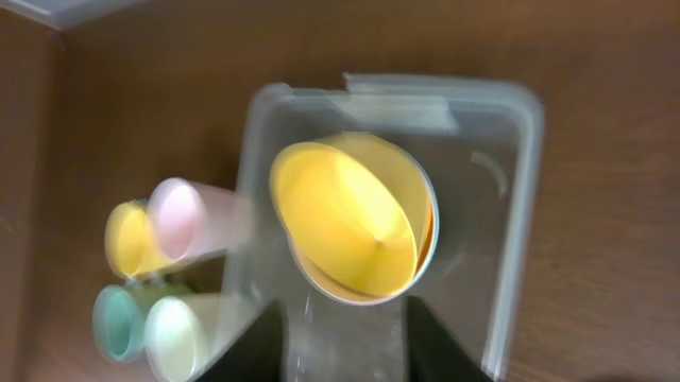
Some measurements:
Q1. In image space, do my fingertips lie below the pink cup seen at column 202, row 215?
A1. yes

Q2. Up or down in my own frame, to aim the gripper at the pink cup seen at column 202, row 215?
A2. down

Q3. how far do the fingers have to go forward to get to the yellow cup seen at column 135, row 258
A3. 24.1 cm

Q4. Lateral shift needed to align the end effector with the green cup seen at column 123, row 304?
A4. 24.6 cm to the left

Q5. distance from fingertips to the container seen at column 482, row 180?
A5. 20.7 cm

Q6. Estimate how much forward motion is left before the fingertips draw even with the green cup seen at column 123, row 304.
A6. 22.8 cm

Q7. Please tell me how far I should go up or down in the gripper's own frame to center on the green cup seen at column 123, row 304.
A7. 21.0 cm down

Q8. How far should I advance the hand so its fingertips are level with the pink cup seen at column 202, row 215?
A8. 19.9 cm

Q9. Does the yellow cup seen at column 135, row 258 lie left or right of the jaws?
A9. left

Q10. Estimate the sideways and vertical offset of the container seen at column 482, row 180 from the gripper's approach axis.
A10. 11.1 cm to the right, then 3.2 cm down

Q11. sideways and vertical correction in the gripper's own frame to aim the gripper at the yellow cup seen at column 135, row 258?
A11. 22.6 cm to the left, then 15.6 cm down

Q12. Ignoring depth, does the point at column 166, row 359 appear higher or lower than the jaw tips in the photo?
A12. lower

